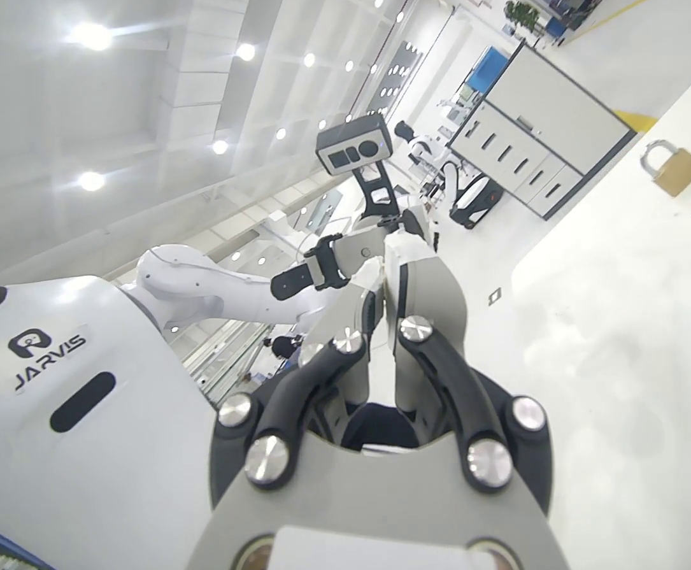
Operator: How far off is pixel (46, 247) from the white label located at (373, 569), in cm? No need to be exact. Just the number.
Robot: 451
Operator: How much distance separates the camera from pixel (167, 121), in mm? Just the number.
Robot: 3373
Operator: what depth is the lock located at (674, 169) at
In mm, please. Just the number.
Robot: 271
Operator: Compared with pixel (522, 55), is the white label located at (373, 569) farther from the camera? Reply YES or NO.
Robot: NO
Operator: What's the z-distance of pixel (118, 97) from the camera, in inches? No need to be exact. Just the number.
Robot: 112
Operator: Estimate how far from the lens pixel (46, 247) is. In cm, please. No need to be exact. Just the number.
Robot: 323
